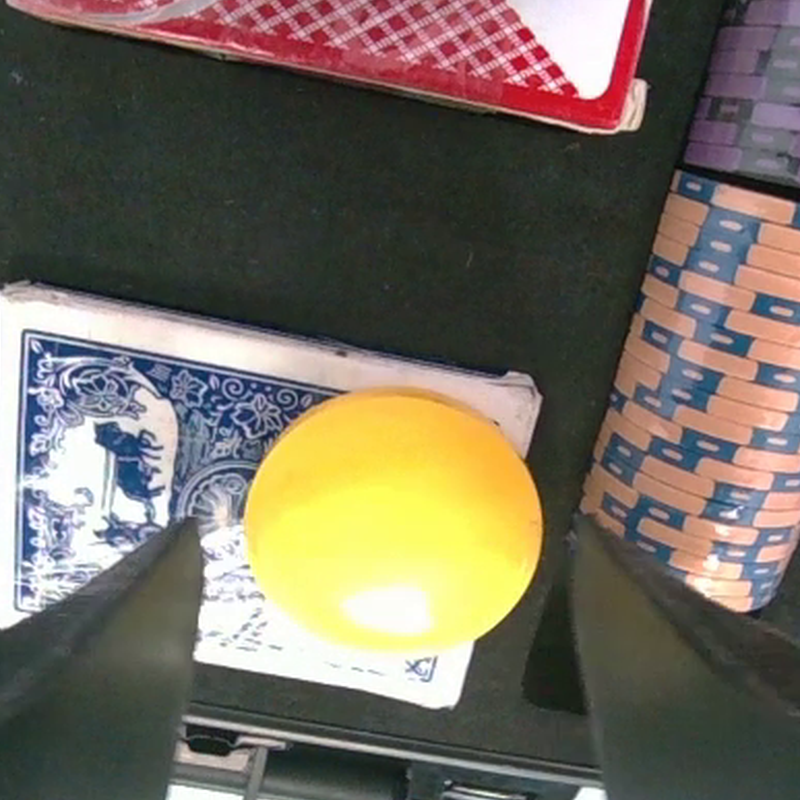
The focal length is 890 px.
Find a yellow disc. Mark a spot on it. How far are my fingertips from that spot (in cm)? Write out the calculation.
Where the fingertips would meet: at (386, 544), depth ~ 14.9 cm
Yellow disc: at (391, 519), depth ~ 13.7 cm
Forward = object depth - fingertip depth = 13.7 - 14.9 = -1.2 cm
Right of the fingertips ~ 0.1 cm
Down from the fingertips ~ -0.5 cm
Distance = sqrt(forward**2 + right**2 + down**2) = sqrt((-1.2)**2 + 0.1**2 + (-0.5)**2) = 1.3 cm
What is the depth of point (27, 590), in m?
0.16
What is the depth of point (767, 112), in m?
0.13
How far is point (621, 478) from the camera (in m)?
0.15
